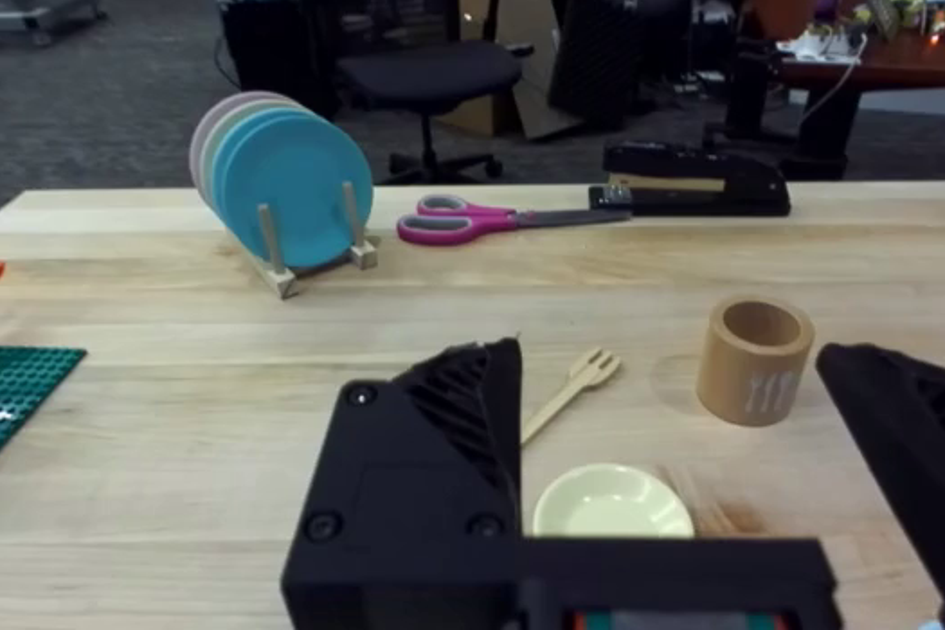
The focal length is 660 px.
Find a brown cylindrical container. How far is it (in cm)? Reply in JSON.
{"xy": [756, 359], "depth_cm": 36.6}
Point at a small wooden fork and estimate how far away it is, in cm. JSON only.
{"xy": [567, 391], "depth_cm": 41.5}
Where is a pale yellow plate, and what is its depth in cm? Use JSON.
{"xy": [611, 504], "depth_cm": 34.6}
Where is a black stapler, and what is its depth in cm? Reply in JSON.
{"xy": [695, 177], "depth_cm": 59.1}
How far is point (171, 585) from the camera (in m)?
0.32
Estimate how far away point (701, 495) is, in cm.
35.5
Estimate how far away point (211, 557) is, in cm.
32.8
